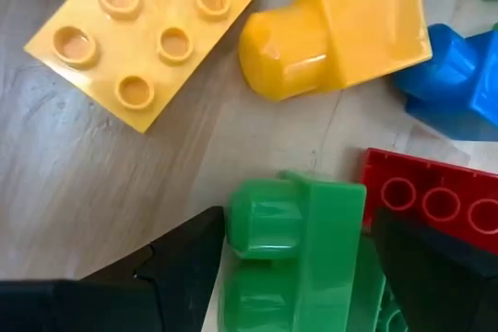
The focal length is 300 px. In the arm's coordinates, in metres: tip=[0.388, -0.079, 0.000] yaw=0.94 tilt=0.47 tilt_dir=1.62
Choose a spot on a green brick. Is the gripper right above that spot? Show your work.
Green brick: at (295, 244)
Going straight down, the gripper lands at: (302, 220)
Error right in the image ≈ -0.010 m
Error up in the image ≈ -0.003 m
Image right, in the arm's axes = (cos(yaw), sin(yaw)) = (cos(0.94), sin(0.94)) = (0.590, 0.808)
Image up, in the arm's axes = (-sin(yaw), cos(yaw)) = (-0.808, 0.590)
Move = error right × image right + error up × image up = -0.010 × (0.590, 0.808) + (-0.003) × (-0.808, 0.590) = (-0.003, -0.010) m
New position = tip + move = (0.388, -0.079) + (-0.003, -0.010) = (0.385, -0.089) m
Length of the move = √((-0.003)² + (-0.010)²) = 0.010 m
Lined up (within 0.02 m)? 0.010 < 0.02, so yes
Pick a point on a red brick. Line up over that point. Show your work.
Red brick: at (453, 205)
Going straight down, the gripper lands at: (302, 220)
Error right in the image ≈ 0.057 m
Error up in the image ≈ 0.005 m
Image right, in the arm's axes = (cos(yaw), sin(yaw)) = (cos(0.94), sin(0.94)) = (0.590, 0.808)
Image up, in the arm's axes = (-sin(yaw), cos(yaw)) = (-0.808, 0.590)
Move = error right × image right + error up × image up = 0.057 × (0.590, 0.808) + 0.005 × (-0.808, 0.590) = (0.030, 0.049) m
New position = tip + move = (0.388, -0.079) + (0.030, 0.049) = (0.418, -0.030) m
Length of the move = √(0.030² + 0.049²) = 0.057 m
Lined up already (within 0.02 m)? 0.057 ≥ 0.02, so no
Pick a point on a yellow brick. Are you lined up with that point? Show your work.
Yellow brick: at (129, 51)
Going straight down, the gripper lands at: (302, 220)
Error right in the image ≈ -0.055 m
Error up in the image ≈ 0.050 m
Image right, in the arm's axes = (cos(yaw), sin(yaw)) = (cos(0.94), sin(0.94)) = (0.590, 0.808)
Image up, in the arm's axes = (-sin(yaw), cos(yaw)) = (-0.808, 0.590)
Move = error right × image right + error up × image up = -0.055 × (0.590, 0.808) + 0.050 × (-0.808, 0.590) = (-0.073, -0.015) m
New position = tip + move = (0.388, -0.079) + (-0.073, -0.015) = (0.315, -0.094) m
Length of the move = √((-0.073)² + (-0.015)²) = 0.075 m
Lined up (within 0.02 m)? 0.075 ≥ 0.02, so no
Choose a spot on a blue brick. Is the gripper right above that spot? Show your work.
Blue brick: at (470, 83)
Going straight down, the gripper lands at: (302, 220)
Error right in the image ≈ 0.061 m
Error up in the image ≈ 0.051 m
Image right, in the arm's axes = (cos(yaw), sin(yaw)) = (cos(0.94), sin(0.94)) = (0.590, 0.808)
Image up, in the arm's axes = (-sin(yaw), cos(yaw)) = (-0.808, 0.590)
Move = error right × image right + error up × image up = 0.061 × (0.590, 0.808) + 0.051 × (-0.808, 0.590) = (-0.005, 0.079) m
New position = tip + move = (0.388, -0.079) + (-0.005, 0.079) = (0.383, 0.000) m
Length of the move = √((-0.005)² + 0.079²) = 0.079 m
Lined up (within 0.02 m)? 0.079 ≥ 0.02, so no
